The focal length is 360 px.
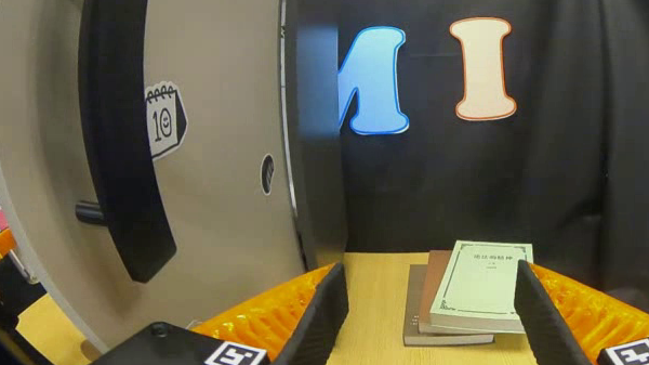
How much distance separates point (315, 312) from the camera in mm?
117

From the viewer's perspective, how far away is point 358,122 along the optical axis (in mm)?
826

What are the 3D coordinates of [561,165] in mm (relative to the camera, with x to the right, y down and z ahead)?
(573, -29, 697)

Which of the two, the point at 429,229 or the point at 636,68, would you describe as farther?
the point at 429,229

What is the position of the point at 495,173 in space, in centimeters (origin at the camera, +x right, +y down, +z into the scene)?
(42.1, -1.5, 77.8)

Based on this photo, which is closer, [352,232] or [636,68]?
[636,68]

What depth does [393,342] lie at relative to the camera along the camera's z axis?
0.547 metres

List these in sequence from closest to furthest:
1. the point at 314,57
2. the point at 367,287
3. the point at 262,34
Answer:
the point at 262,34, the point at 314,57, the point at 367,287

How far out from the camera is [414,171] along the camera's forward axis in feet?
2.736

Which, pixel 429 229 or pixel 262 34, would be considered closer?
pixel 262 34

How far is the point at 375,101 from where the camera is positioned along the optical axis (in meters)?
0.802

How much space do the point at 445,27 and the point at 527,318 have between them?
804mm

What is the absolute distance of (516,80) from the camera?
699mm

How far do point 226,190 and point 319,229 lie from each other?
0.235 meters

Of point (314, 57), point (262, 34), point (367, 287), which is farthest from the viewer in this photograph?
point (367, 287)

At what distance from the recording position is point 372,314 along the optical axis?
630 mm

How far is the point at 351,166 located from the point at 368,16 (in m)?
0.425

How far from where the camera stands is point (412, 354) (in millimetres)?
510

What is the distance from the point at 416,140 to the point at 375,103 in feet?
0.472

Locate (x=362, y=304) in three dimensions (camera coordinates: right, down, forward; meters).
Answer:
(0.061, 0.282, 0.663)

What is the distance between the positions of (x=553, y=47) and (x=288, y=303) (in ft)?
2.837

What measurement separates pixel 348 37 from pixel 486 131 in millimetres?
432

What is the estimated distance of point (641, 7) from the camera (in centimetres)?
42.4
